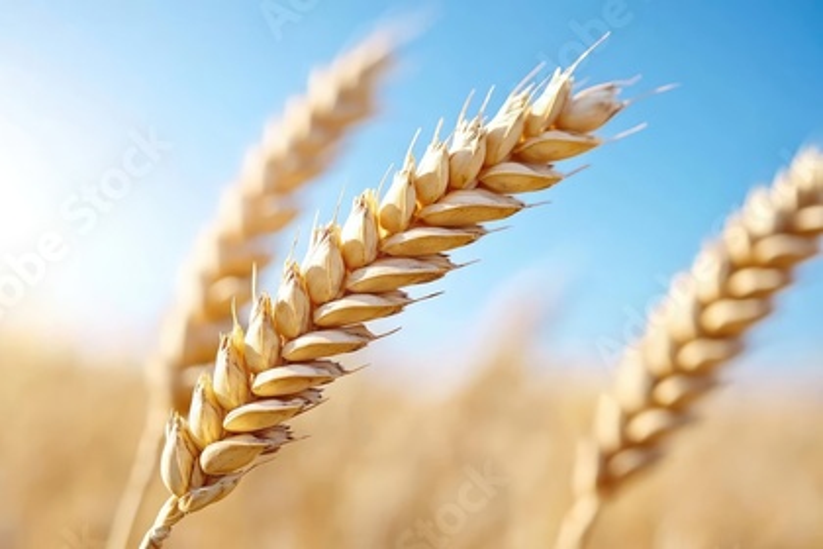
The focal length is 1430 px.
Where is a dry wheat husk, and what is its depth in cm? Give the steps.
Position in the image: (263, 208)
Edge pixels: (157, 389), (381, 32)
Apparent size = sqrt((381 - 157)^2 + (389 - 32)^2) = 421 px
Real size: about 8.5 cm
Distance from the camera = focal length * real size / apparent size = 1430 * 8.5 / 421 = 28.9 cm
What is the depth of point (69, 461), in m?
0.357
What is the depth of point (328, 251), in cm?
19.6
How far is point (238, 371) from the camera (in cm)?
19.3
